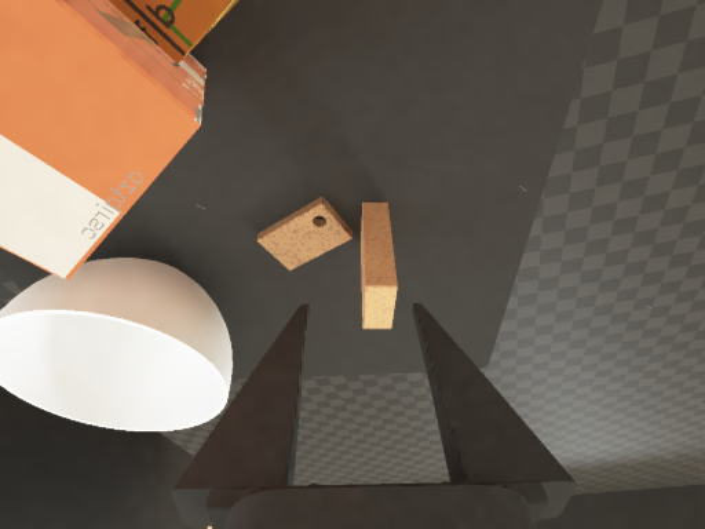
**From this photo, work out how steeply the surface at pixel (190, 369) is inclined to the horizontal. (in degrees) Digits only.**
63

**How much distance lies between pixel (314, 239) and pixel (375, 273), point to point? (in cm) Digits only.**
8.0

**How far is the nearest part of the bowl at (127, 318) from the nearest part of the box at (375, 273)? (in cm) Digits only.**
10.7

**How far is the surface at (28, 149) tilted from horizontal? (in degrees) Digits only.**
24

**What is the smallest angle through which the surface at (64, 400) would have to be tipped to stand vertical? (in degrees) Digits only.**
3

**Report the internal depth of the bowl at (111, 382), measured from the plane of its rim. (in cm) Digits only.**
7.8

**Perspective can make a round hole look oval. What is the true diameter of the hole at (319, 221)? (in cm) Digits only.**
1.0

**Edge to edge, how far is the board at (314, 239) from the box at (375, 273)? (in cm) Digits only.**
0.6

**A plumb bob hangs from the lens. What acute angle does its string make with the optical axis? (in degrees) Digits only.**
44

